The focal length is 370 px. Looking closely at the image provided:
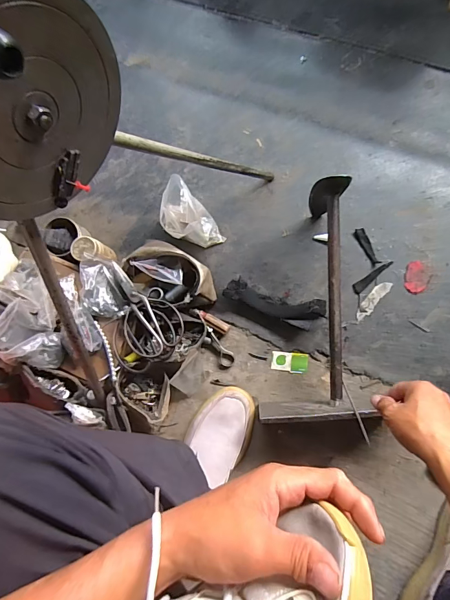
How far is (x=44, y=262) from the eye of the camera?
391mm

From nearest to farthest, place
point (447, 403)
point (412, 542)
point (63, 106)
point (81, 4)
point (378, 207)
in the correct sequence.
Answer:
point (81, 4) < point (63, 106) < point (447, 403) < point (412, 542) < point (378, 207)

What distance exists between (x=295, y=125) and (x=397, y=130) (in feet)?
0.625

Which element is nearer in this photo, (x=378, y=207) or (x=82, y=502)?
(x=82, y=502)

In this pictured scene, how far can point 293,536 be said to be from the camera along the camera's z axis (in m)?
0.245

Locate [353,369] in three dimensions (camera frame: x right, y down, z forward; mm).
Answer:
(221, 120, 638)

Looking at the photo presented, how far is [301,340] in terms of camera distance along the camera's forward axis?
2.134ft

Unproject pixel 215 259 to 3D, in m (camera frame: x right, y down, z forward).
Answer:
(-0.017, -0.074, 0.681)

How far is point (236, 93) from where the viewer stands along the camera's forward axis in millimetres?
735

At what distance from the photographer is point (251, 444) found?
24.57 inches

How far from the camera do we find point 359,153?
69.0cm

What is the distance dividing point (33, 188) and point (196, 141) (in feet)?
1.577

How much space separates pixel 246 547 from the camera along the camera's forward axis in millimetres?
231

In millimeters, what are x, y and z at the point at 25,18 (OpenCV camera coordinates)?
(-126, -177, 233)

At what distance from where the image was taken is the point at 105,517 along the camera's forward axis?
293mm

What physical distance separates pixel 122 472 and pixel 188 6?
2.859 ft

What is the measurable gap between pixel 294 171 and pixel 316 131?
9.1cm

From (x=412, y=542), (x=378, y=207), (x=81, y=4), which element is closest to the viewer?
(x=81, y=4)

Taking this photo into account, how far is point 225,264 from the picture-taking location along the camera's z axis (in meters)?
0.681

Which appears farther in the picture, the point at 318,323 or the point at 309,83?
the point at 309,83

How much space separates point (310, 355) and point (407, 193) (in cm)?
34.2

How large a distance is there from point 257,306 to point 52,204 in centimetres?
38.8
